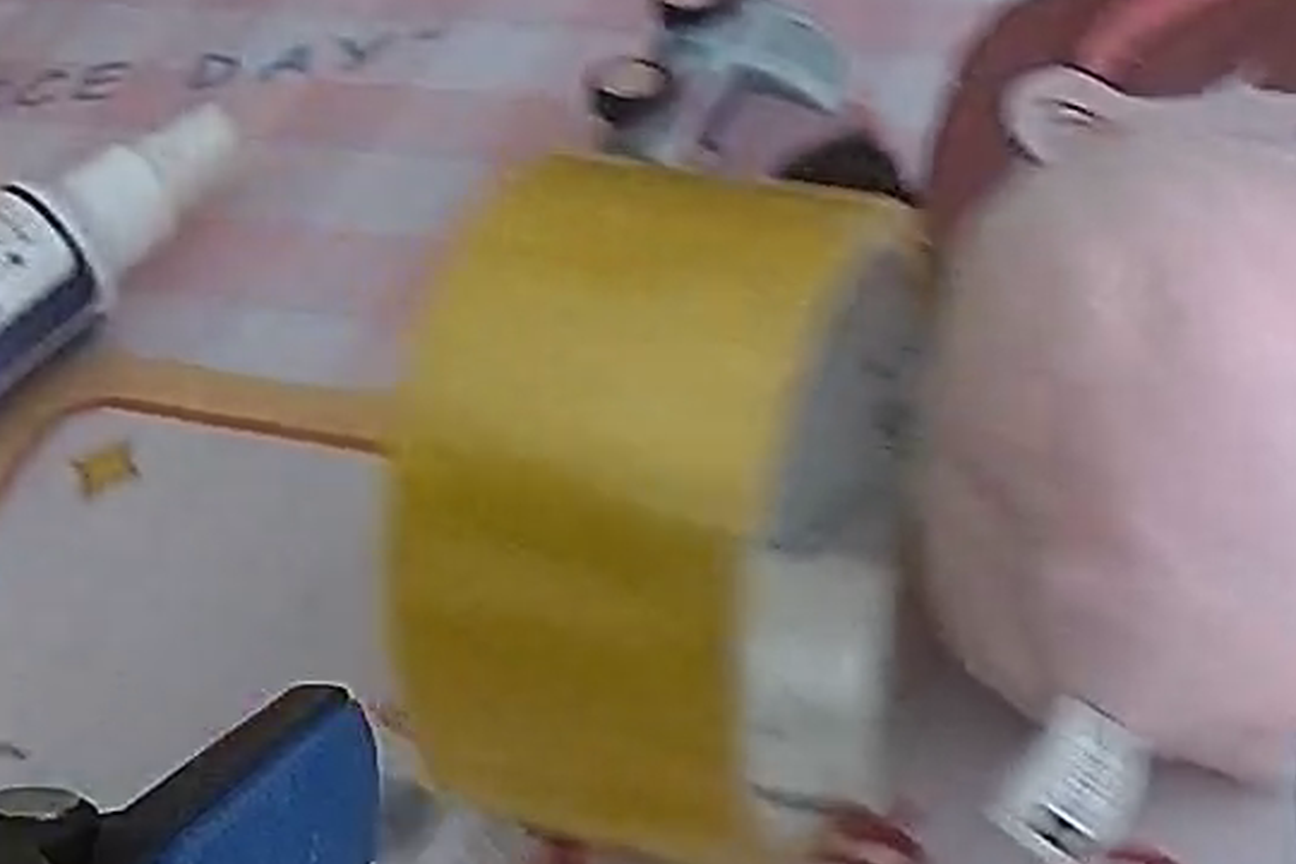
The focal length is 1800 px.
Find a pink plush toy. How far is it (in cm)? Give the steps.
Location: (1208, 366)
Endpoints: (1105, 716), (1286, 154)
Apparent span = √((1286 − 1105)² + (716 − 154)²) = 590 px
True span ≈ 7.2 cm
Depth = focal length × true span ÷ apparent span = 1800 × 7.2 ÷ 590 = 22.0 cm
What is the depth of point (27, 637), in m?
0.27
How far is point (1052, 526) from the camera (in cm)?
20.7
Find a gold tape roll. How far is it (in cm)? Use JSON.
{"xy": [649, 418], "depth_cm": 18.2}
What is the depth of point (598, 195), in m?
0.20
